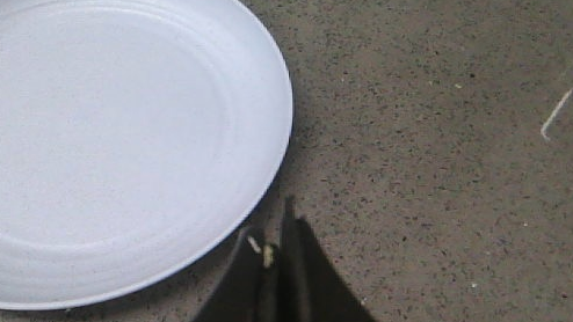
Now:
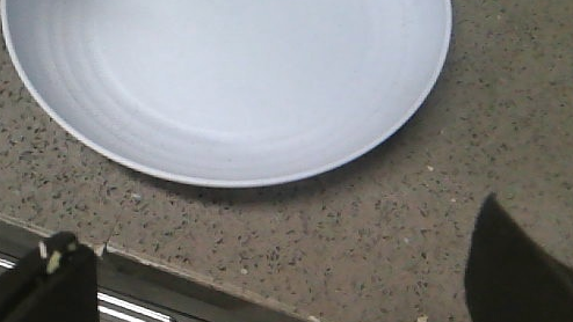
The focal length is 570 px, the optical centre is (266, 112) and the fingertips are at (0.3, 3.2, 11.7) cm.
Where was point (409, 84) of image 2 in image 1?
[263, 159]
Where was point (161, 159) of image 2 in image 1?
[20, 288]
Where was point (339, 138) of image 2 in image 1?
[204, 225]
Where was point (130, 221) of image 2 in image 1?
out of view
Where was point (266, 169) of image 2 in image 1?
[133, 274]
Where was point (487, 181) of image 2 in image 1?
[354, 237]
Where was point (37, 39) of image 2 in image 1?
out of view
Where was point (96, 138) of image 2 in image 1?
out of view
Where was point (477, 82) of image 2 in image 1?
[331, 144]
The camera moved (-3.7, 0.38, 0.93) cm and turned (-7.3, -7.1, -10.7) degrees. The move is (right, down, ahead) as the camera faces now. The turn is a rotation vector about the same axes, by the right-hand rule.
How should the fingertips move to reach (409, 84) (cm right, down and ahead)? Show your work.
Match in image 1: (263, 159)
Lens distortion: small
With the camera's turn undone = (263, 159) rotated by (7.3, 7.1, 10.7) degrees = (332, 92)
Shift in x = 332 - 409 = -77 px
Pixels from centre = 332 - 266 = 66 px
Depth = (focal length × move right - pixels from centre × move ahead) / shift = (570 × (-3.7) - 66 × 0.93) / (-77) = (-2109 - 61.38) / (-77) = -2170.38 / (-77) = 28.2 cm
Right of the camera = (x - centre x) × depth / focal length = (409 - 266) × 28.2 / 570 = 7.1 cm
Down from the camera = (y - centre y) × depth / focal length = (84 - 112) × 28.2 / 570 = -1.4 cm
From the fingertips = (right, down, depth) - fingertips = (7.1, -1.4, 28.2) - (0.3, 3.2, 11.7) = (6.8, -4.6, 16.5) cm
Would closing now pinch that exact spot? no
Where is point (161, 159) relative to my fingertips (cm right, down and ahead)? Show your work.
Match in image 1: (20, 288)
Lens distortion: small
With the camera's turn undone = (20, 288) rotated by (7.3, 7.1, 10.7) degrees = (85, 167)
Shift in x = 85 - 161 = -76 px
Pixels from centre = 85 - 266 = -181 px
Depth = (focal length × move right - pixels from centre × move ahead) / shift = (570 × (-3.7) - (-181) × 0.93) / (-76) = (-2109 - (-168.33)) / (-76) = -1940.67 / (-76) = 25.5 cm
Right of the camera = (x - centre x) × depth / focal length = (161 - 266) × 25.5 / 570 = -4.7 cm
Down from the camera = (y - centre y) × depth / focal length = (159 - 112) × 25.5 / 570 = 2.1 cm
From the fingertips = (right, down, depth) - fingertips = (-4.7, 2.1, 25.5) - (0.3, 3.2, 11.7) = (-5.0, -1.1, 13.8) cm
Would closing now pinch that exact spot? no
